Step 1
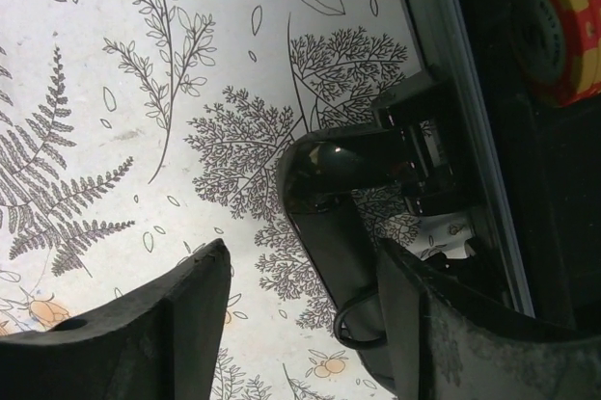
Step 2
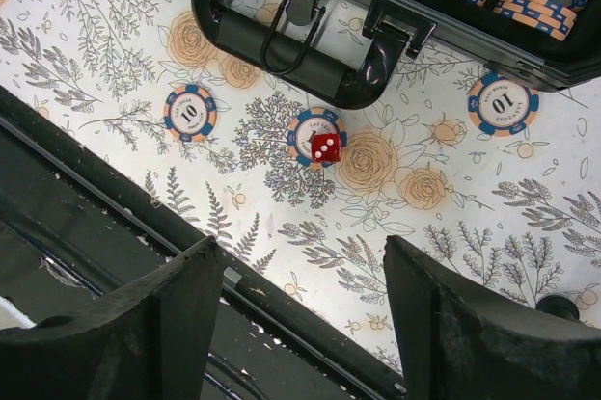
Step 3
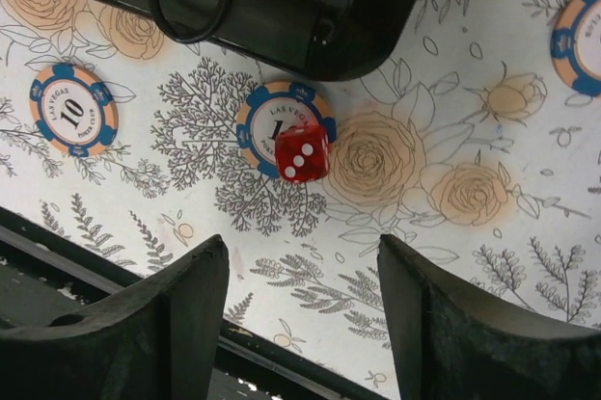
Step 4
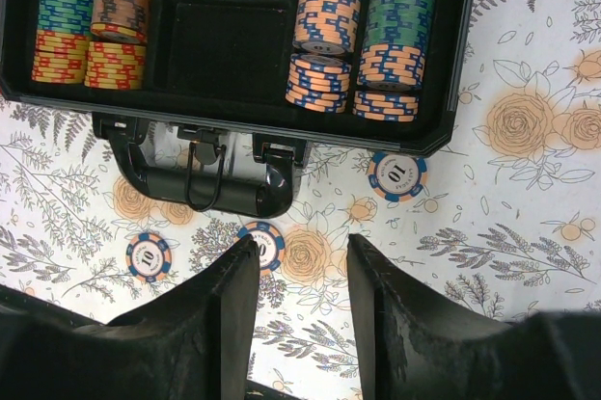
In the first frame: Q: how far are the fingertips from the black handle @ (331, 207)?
22 mm
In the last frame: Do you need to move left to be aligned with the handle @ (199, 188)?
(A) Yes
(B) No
A
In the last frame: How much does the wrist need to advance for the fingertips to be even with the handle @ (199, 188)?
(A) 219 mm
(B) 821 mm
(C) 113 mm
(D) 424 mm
C
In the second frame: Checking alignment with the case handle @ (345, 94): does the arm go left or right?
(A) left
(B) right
B
